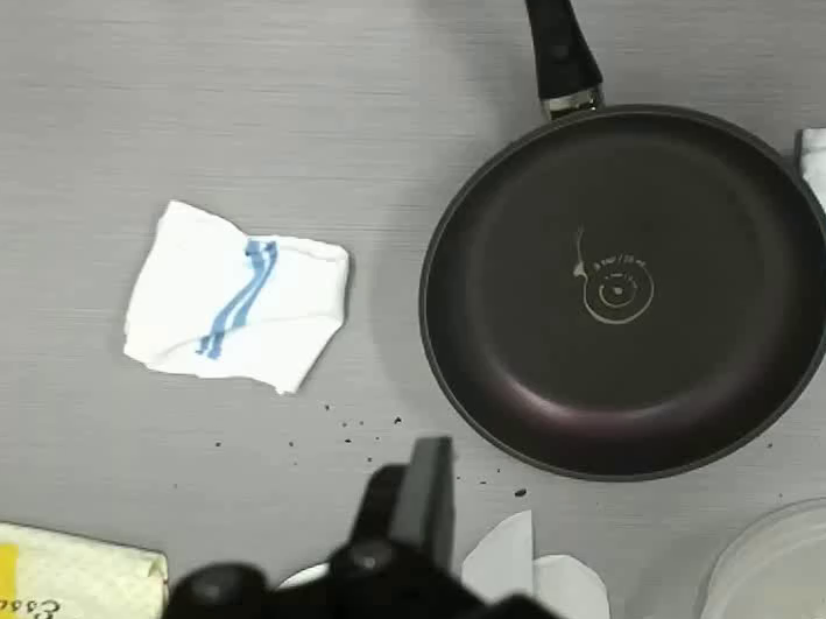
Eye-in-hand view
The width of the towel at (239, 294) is 16.5 centimeters.
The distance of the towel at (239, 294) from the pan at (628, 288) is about 31.9 centimeters.
